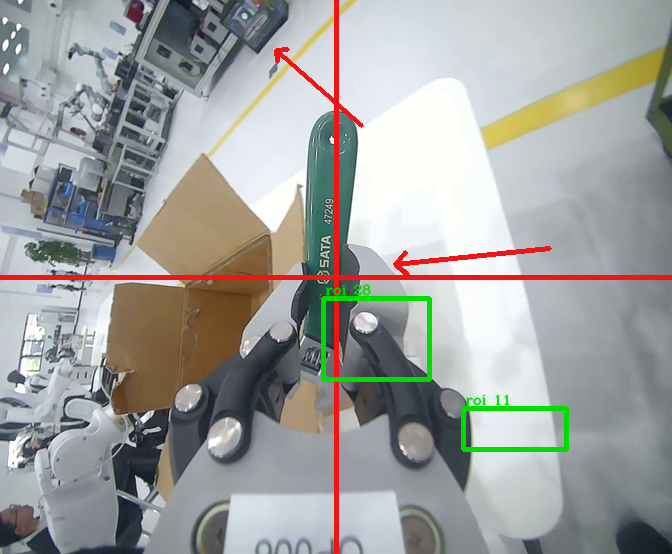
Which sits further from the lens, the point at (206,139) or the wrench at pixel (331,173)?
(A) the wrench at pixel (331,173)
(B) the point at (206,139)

B

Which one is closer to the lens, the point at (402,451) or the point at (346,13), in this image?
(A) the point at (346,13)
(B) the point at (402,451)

B

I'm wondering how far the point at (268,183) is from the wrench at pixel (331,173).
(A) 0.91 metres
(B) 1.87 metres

B

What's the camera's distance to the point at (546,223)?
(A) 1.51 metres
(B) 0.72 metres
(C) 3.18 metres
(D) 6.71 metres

B

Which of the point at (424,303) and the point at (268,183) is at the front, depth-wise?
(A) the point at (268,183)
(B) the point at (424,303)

B

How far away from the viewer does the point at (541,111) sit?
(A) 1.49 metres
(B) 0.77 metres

B

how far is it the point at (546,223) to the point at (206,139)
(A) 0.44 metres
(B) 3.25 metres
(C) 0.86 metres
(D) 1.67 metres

B

